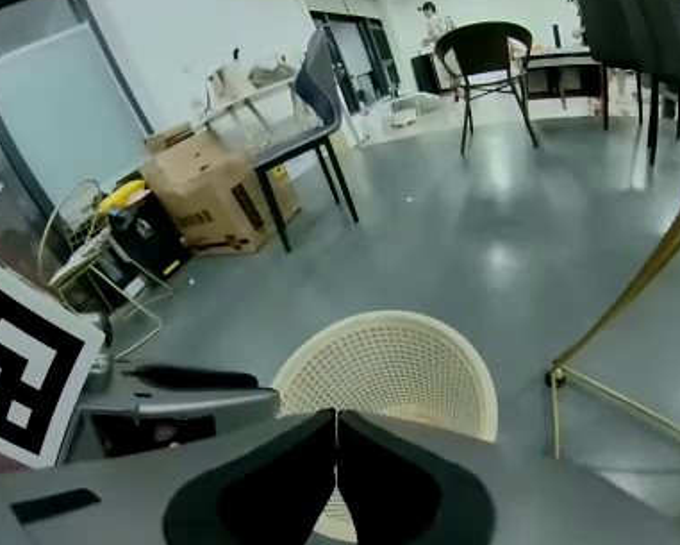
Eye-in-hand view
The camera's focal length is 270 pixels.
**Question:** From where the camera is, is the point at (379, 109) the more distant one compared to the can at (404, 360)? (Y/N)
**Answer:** Y

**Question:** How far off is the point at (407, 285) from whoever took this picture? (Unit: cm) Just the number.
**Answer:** 82.4

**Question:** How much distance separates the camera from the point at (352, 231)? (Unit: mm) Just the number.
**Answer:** 1217

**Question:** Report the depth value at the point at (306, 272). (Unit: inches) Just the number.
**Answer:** 43.0

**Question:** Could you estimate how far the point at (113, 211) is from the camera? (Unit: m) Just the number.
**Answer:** 1.277

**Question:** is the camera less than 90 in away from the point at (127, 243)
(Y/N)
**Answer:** Y

